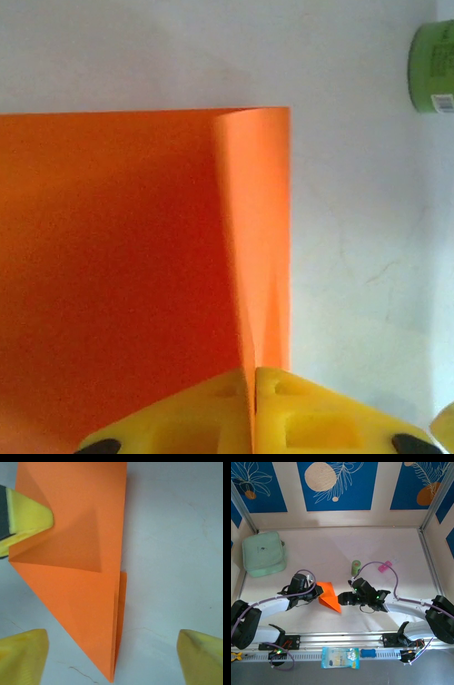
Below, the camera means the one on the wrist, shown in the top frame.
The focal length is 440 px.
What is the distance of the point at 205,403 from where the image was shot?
74 mm

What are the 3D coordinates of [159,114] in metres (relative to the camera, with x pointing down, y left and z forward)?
(-0.030, 0.018, 0.119)

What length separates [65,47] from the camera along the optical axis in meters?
0.100

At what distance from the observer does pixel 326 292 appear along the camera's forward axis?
0.202 m

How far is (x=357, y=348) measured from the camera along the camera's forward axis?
0.236 m

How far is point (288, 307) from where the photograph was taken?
0.181 metres

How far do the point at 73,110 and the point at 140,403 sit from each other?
0.082 m

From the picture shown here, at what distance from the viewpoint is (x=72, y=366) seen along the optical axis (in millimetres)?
111

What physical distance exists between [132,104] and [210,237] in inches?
1.77

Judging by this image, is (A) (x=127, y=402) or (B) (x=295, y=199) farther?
(B) (x=295, y=199)

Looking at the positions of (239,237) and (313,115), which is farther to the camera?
(313,115)

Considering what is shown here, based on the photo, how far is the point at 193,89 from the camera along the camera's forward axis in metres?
0.127

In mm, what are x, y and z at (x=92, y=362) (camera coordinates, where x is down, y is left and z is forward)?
(35, 35, 115)

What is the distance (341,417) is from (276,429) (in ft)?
0.037

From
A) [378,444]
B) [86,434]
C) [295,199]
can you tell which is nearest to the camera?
[378,444]

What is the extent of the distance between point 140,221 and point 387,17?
0.545 ft

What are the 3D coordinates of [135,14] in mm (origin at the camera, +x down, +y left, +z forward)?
(-53, 23, 111)

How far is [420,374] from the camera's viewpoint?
1.077 ft

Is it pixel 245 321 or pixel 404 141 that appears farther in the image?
pixel 404 141

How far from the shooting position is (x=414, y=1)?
225mm

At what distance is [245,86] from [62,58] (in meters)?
0.062

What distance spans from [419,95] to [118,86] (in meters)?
0.185

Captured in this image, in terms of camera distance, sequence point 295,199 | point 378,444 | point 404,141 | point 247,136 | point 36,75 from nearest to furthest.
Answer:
point 378,444 < point 36,75 < point 247,136 < point 295,199 < point 404,141
